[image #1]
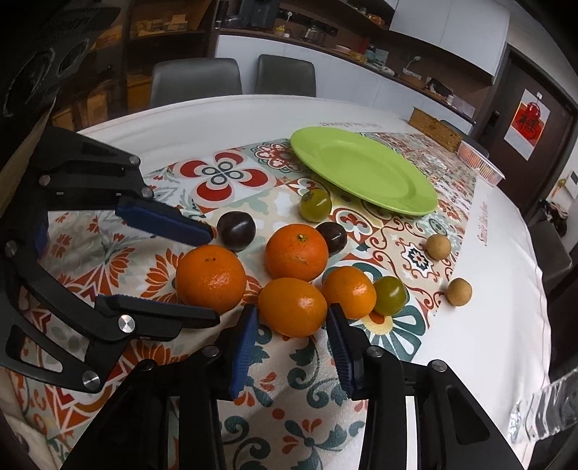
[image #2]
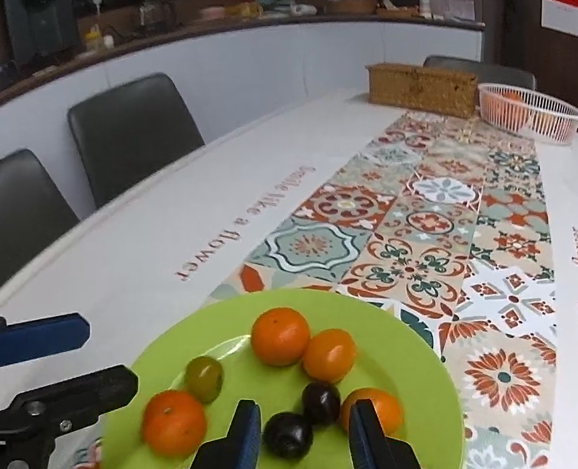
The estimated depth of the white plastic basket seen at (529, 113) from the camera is 65.7 centimeters.
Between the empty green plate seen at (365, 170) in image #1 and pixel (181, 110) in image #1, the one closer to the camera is the empty green plate seen at (365, 170) in image #1.
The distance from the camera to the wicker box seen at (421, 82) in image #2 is 78.3 centimeters.
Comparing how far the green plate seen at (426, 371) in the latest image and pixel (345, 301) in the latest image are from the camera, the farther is pixel (345, 301) in the latest image.
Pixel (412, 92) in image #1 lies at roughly 135.2 centimeters from the camera.
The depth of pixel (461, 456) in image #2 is 15.6 centimeters.
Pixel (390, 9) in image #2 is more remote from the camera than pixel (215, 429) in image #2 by 140.6 centimeters.
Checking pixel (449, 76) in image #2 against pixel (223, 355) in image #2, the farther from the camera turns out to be pixel (449, 76) in image #2.
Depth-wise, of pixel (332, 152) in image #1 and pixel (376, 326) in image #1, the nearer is pixel (376, 326) in image #1.
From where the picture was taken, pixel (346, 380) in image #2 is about 22.5 centimeters away.
